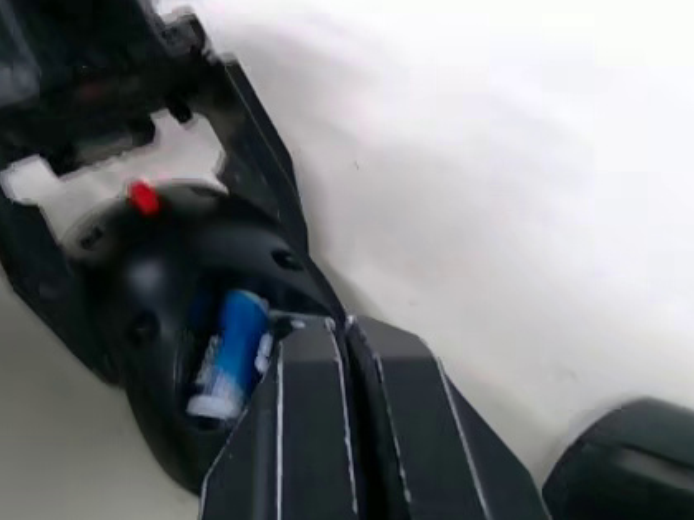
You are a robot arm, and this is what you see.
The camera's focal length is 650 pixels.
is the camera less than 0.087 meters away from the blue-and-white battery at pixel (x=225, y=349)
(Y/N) N
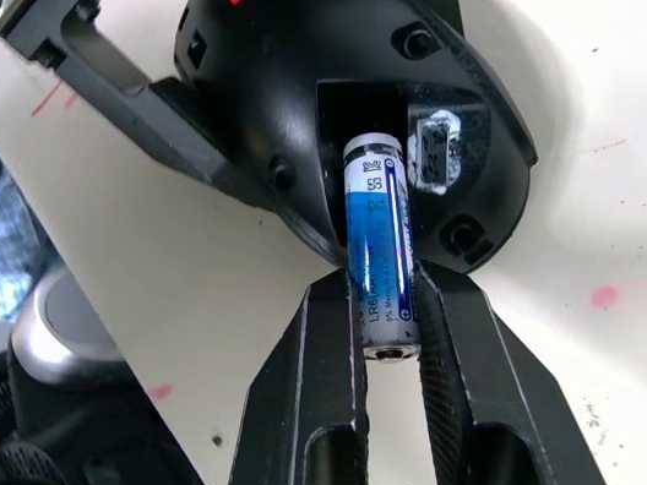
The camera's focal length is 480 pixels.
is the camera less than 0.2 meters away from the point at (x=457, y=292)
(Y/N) Y
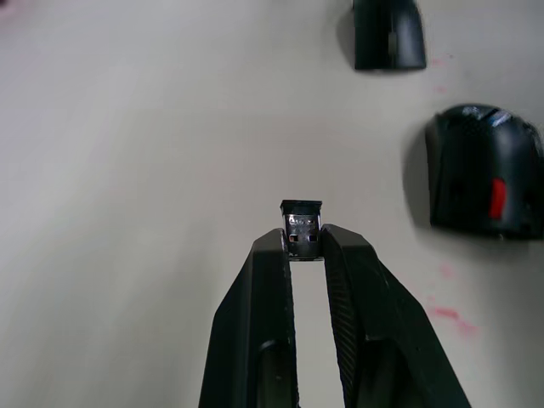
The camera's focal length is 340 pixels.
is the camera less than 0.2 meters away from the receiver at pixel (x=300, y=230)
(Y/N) Y
